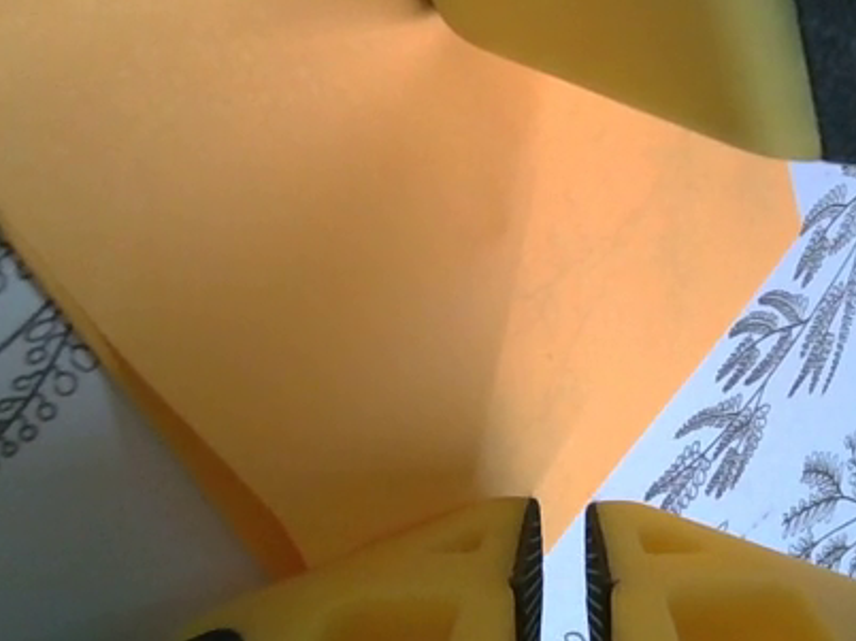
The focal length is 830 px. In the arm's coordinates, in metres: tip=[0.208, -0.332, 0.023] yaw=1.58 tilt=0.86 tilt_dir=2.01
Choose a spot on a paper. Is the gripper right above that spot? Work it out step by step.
Paper: at (288, 145)
Going straight down, the gripper lands at: (509, 512)
Gap right in the picture ≈ -0.028 m
Gap up in the picture ≈ 0.045 m
Picture right, in the arm's axes = (cos(yaw), sin(yaw)) = (cos(1.58), sin(1.58)) = (-0.009, 1.000)
Picture up, in the arm's axes = (-sin(yaw), cos(yaw)) = (-1.000, -0.009)
Move = gap right × picture right + gap up × picture up = -0.028 × (-0.009, 1.000) + 0.045 × (-1.000, -0.009) = (-0.045, -0.028) m
Target = tip + move = (0.208, -0.332) + (-0.045, -0.028) = (0.163, -0.360) m
Length of the move = √((-0.045)² + (-0.028)²) = 0.053 m
Lined up (within 0.02 m)? 0.053 ≥ 0.02, so no
